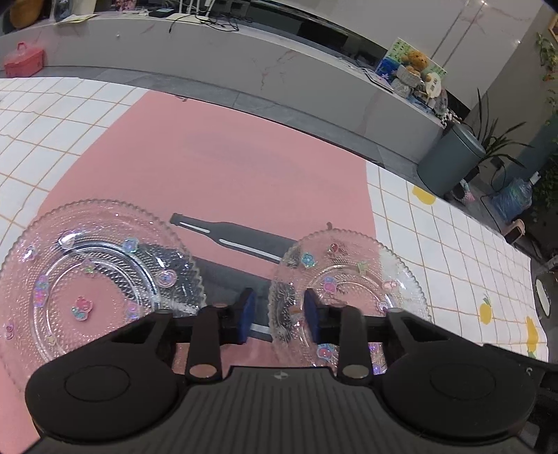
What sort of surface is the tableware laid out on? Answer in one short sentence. It is laid out on a pink mat over a white tiled surface.
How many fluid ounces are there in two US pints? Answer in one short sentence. There are 32 US fluid ounces in two US pints.
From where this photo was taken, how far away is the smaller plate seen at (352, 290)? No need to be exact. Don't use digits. Eight inches.
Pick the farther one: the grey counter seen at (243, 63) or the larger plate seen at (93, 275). The grey counter.
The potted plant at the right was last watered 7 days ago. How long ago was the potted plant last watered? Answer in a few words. 7 days ago
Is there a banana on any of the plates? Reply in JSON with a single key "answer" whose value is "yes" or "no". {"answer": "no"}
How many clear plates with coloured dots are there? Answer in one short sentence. There are two clear plates.
